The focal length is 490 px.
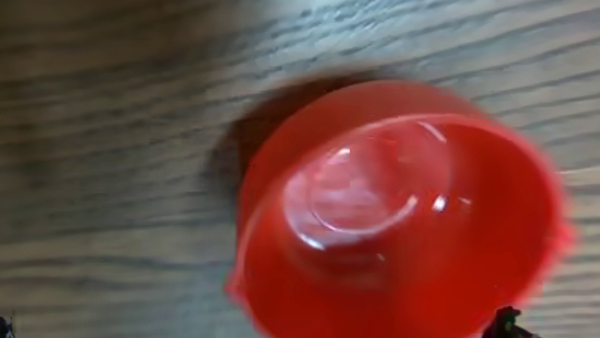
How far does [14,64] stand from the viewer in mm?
102

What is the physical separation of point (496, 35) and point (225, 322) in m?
0.101

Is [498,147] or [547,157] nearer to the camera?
[498,147]

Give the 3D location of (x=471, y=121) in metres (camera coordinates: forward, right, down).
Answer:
(0.085, 0.028, -0.008)

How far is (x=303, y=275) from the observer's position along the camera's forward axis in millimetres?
122

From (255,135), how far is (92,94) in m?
0.038

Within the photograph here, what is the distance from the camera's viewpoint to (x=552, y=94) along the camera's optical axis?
0.123 meters

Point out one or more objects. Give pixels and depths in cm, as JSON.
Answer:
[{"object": "red measuring scoop", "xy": [397, 225], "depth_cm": 12.7}]

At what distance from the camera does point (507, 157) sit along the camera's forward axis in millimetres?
97

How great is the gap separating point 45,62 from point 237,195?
2.11 inches

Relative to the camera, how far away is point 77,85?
0.106 metres

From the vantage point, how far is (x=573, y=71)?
0.121m

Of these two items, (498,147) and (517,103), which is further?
(517,103)

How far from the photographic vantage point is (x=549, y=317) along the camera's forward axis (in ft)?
0.500

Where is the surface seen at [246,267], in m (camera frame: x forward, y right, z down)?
(0.095, -0.011, 0.019)

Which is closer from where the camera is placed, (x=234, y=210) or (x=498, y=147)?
(x=498, y=147)

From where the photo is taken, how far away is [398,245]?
0.416 ft

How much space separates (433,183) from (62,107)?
89 mm
